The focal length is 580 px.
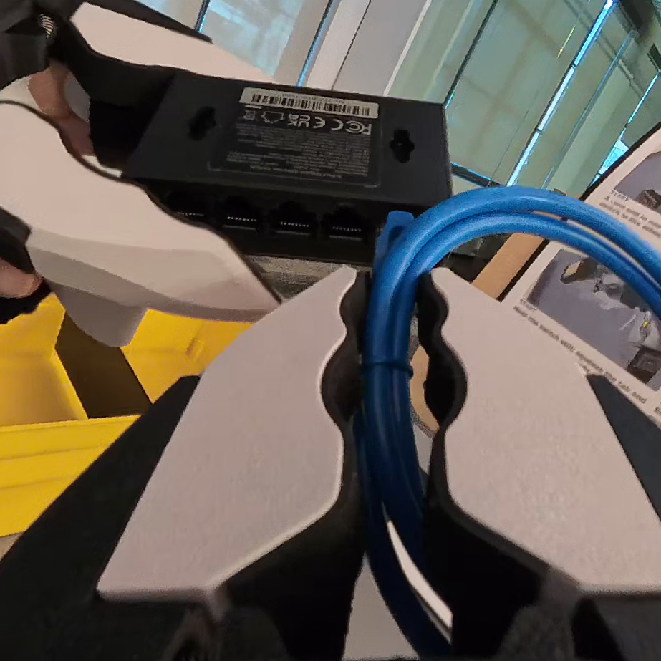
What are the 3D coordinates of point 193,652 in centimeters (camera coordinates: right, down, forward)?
(-1.4, 3.4, 6.5)

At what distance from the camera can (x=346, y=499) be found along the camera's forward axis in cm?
7.5

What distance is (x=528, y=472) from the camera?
2.97 inches

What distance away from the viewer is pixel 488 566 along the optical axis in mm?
68

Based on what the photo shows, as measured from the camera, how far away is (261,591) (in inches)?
2.71

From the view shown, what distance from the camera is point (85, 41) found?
17.5 centimetres

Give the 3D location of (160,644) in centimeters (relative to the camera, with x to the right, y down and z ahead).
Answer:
(-1.6, 3.2, 6.3)

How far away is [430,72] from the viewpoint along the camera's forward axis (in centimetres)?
349.9

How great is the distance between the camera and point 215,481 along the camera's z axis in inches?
3.14

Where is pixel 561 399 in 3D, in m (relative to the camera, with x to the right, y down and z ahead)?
(0.037, 0.011, 0.086)

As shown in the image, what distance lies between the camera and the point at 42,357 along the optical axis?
548 mm

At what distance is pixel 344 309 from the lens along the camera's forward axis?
0.11 m
